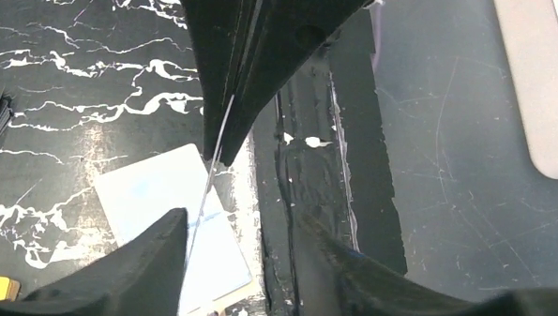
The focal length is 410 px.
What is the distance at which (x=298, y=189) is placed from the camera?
43.0 centimetres

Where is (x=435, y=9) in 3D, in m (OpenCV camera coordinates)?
(0.206, -0.196, 0.561)

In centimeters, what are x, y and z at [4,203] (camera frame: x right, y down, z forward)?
(-24.9, 4.1, 34.4)

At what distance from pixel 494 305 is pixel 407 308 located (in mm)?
28

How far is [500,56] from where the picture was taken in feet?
1.85

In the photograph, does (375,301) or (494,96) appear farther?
(494,96)

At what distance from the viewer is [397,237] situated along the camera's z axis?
43.8 cm

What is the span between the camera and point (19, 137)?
0.36 metres

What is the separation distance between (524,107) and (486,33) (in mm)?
116

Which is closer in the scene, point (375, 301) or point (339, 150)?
point (375, 301)

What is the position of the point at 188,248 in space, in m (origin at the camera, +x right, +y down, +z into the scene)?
(-0.084, 0.085, 0.370)

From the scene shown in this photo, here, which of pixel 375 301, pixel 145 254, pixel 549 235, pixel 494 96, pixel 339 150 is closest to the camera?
pixel 375 301

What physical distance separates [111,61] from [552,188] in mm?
537

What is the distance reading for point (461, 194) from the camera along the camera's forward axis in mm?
478

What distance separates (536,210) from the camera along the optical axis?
1.641ft

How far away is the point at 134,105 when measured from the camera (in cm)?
40.7

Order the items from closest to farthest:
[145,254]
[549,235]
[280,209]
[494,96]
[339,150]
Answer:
[145,254], [280,209], [339,150], [549,235], [494,96]

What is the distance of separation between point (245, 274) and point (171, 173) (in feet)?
0.40

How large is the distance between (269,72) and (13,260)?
33.4 centimetres

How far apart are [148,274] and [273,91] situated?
6.6 centimetres

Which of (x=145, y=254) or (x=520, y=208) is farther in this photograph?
(x=520, y=208)

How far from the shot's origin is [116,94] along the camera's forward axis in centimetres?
40.6

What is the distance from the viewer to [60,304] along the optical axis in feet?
0.20
